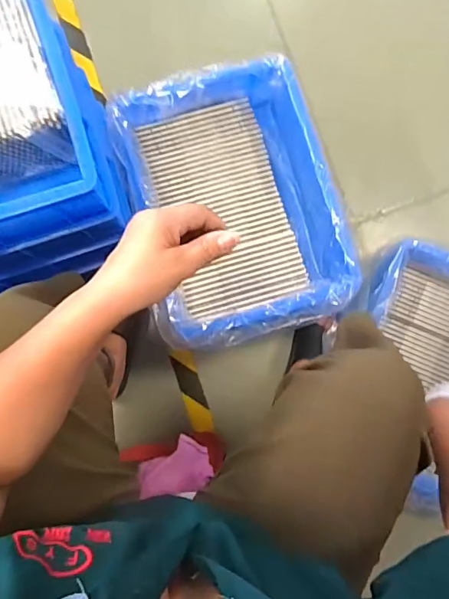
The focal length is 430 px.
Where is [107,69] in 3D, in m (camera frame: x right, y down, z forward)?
(-0.252, -0.497, 0.938)

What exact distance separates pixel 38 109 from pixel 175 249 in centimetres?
28.2

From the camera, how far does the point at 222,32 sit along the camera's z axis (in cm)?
94.9

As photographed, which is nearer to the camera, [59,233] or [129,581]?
[129,581]

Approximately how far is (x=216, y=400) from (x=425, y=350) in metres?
0.419

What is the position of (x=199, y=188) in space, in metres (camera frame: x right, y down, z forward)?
(-0.043, -0.190, 0.748)

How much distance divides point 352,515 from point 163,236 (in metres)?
0.292

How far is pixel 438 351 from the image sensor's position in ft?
2.758

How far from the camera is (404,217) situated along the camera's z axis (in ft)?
2.932

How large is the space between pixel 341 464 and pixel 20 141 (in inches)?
20.07

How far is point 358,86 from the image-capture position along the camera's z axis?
2.988ft

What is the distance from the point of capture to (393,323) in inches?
33.42

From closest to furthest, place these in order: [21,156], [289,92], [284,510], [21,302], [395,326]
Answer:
[284,510]
[21,302]
[21,156]
[289,92]
[395,326]

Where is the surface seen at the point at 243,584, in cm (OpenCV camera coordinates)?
(1.0, 15.4, 23.5)

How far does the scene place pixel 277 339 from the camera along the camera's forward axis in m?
0.873

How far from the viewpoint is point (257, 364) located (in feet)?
2.869

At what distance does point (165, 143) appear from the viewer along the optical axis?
74.4cm

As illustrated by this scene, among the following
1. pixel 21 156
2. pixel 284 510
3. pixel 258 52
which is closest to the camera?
pixel 284 510

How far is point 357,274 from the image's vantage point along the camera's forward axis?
0.673 metres

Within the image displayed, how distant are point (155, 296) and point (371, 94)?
0.772 metres

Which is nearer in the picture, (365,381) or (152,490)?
(365,381)

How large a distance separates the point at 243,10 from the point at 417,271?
0.665m

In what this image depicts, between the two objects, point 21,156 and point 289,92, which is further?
point 289,92
